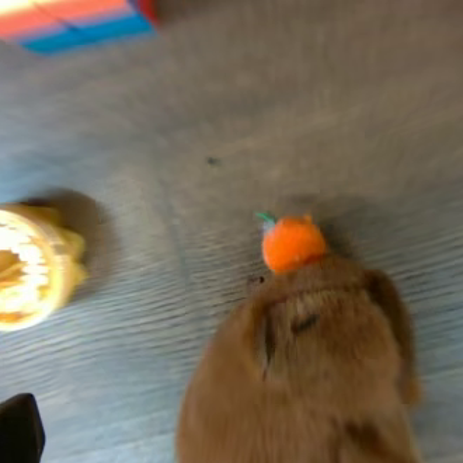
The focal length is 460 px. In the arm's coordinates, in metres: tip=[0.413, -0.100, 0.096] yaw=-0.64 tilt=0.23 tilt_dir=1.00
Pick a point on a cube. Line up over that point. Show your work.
Cube: pixel (48, 25)
Where the gripper would land: (273, 334)
Gap right in the picture ≈ -0.079 m
Gap up in the picture ≈ 0.098 m
Picture right, in the arm's axes = (cos(yaw), sin(yaw)) = (cos(-0.64), sin(-0.64)) = (0.802, -0.597)
Picture up, in the arm's axes = (-sin(yaw), cos(yaw)) = (0.597, 0.802)
Move = gap right · picture right + gap up · picture up = -0.079 · (0.802, -0.597) + 0.098 · (0.597, 0.802) = (-0.005, 0.126) m
New position = tip + move = (0.413, -0.100) + (-0.005, 0.126) = (0.408, 0.026) m
Length of the move = √((-0.005)² + 0.126²) = 0.126 m
Lined up to begin with (within 0.02 m)? 0.126 ≥ 0.02, so no
